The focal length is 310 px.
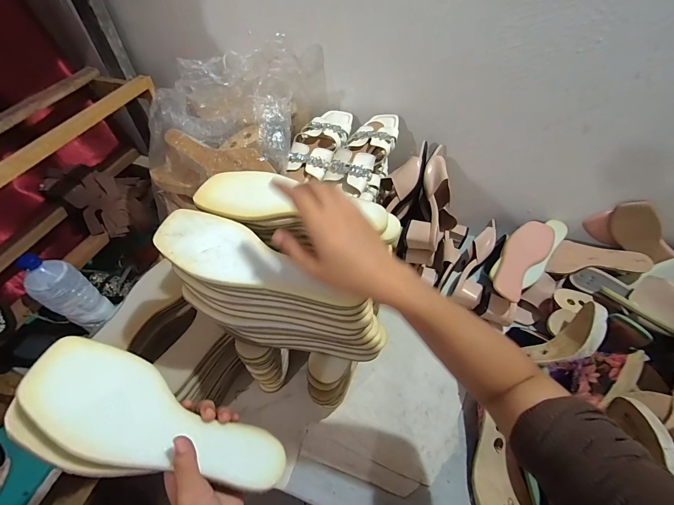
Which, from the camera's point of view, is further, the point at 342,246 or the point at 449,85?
the point at 449,85

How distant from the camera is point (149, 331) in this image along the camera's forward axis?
49.9 centimetres

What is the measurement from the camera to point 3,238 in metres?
0.805

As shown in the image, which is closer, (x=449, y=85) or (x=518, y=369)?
(x=518, y=369)

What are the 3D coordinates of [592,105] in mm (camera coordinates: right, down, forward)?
(452, -260, 554)

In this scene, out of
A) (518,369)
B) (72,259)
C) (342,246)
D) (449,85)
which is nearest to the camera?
(342,246)

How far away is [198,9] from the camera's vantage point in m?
0.680

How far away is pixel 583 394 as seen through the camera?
51.6cm

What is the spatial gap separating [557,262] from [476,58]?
475mm

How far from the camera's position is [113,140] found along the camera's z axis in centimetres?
95.8

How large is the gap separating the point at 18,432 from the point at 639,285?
96.7 cm

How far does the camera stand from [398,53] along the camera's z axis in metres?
0.630

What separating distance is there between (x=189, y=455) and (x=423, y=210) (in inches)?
23.91

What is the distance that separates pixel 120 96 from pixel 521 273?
970 millimetres

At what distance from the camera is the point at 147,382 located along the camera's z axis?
11.80 inches

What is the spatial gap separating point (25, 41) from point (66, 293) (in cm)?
54.6

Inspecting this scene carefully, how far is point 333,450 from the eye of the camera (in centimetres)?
54.6

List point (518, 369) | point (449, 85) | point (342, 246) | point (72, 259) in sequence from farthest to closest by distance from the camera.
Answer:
1. point (72, 259)
2. point (449, 85)
3. point (518, 369)
4. point (342, 246)

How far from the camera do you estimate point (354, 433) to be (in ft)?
1.847

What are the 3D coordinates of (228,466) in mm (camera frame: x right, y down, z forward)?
(-101, 200, 292)

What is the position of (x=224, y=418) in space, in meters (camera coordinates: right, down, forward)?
(-0.112, 0.167, 0.313)

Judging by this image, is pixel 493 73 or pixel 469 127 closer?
pixel 493 73

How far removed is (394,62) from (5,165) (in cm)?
74.0
